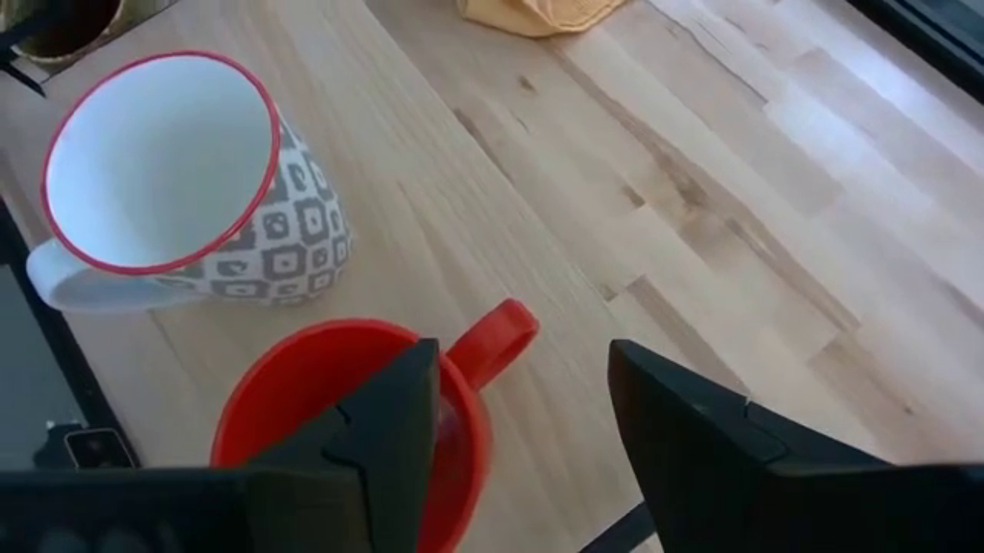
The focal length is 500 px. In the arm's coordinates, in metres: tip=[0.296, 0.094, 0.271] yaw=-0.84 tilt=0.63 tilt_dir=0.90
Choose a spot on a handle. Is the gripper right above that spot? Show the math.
Handle: at (497, 338)
Going straight down, the gripper lands at: (547, 386)
Error right in the picture ≈ -0.016 m
Error up in the picture ≈ 0.013 m
Picture right, in the arm's axes = (cos(yaw), sin(yaw)) = (cos(-0.84), sin(-0.84)) = (0.667, -0.745)
Picture up, in the arm's axes = (-sin(yaw), cos(yaw)) = (0.745, 0.667)
Move = error right × picture right + error up × picture up = -0.016 × (0.667, -0.745) + 0.013 × (0.745, 0.667) = (-0.001, 0.021) m
New position = tip + move = (0.296, 0.094) + (-0.001, 0.021) = (0.295, 0.115) m
Length of the move = √((-0.001)² + 0.021²) = 0.021 m
Lined up (within 0.02 m)? 0.021 ≥ 0.02, so no
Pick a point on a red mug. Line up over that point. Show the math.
Red mug: at (326, 360)
Going straight down, the gripper lands at: (547, 386)
Error right in the picture ≈ -0.079 m
Error up in the picture ≈ 0.006 m
Picture right, in the arm's axes = (cos(yaw), sin(yaw)) = (cos(-0.84), sin(-0.84)) = (0.667, -0.745)
Picture up, in the arm's axes = (-sin(yaw), cos(yaw)) = (0.745, 0.667)
Move = error right × picture right + error up × picture up = -0.079 × (0.667, -0.745) + 0.006 × (0.745, 0.667) = (-0.048, 0.063) m
New position = tip + move = (0.296, 0.094) + (-0.048, 0.063) = (0.248, 0.157) m
Length of the move = √((-0.048)² + 0.063²) = 0.079 m
Lined up to begin with (within 0.02 m)? 0.079 ≥ 0.02, so no
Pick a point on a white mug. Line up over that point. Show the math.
White mug: at (189, 198)
Going straight down, the gripper lands at: (547, 386)
Error right in the picture ≈ -0.124 m
Error up in the picture ≈ 0.062 m
Picture right, in the arm's axes = (cos(yaw), sin(yaw)) = (cos(-0.84), sin(-0.84)) = (0.667, -0.745)
Picture up, in the arm's axes = (-sin(yaw), cos(yaw)) = (0.745, 0.667)
Move = error right × picture right + error up × picture up = -0.124 × (0.667, -0.745) + 0.062 × (0.745, 0.667) = (-0.037, 0.134) m
New position = tip + move = (0.296, 0.094) + (-0.037, 0.134) = (0.259, 0.228) m
Length of the move = √((-0.037)² + 0.134²) = 0.139 m
Lined up to begin with (within 0.02 m)? 0.139 ≥ 0.02, so no
